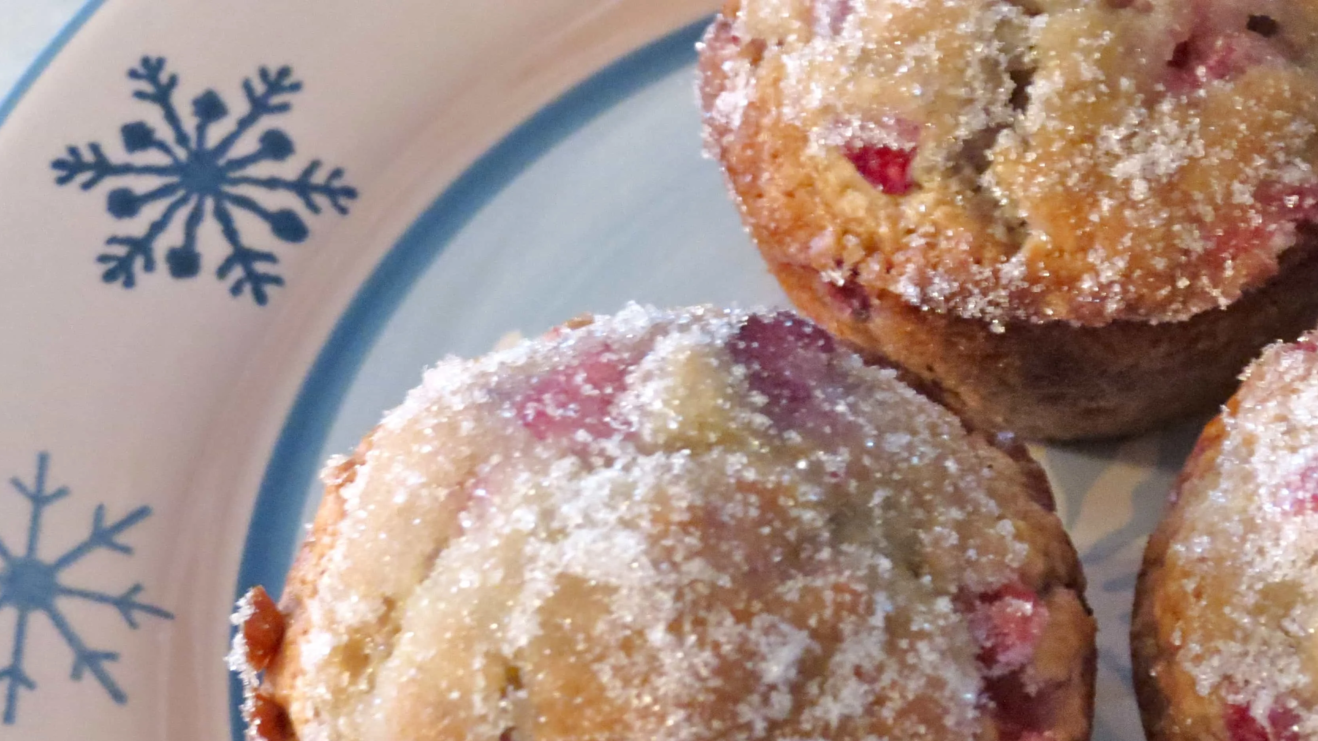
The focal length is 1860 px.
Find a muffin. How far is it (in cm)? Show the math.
Location: (672, 705)
Edge pixels: (247, 717), (1089, 692)
Size in pixels = sqrt((1089 - 247)**2 + (717 - 692)**2) = 842 px
Actual size ~ 7.1 cm
Distance = focal length * actual size / size in pixels = 1860 * 7.1 / 842 = 15.7 cm
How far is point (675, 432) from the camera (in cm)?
16.0
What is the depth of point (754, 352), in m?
0.168
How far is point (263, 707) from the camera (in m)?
0.166
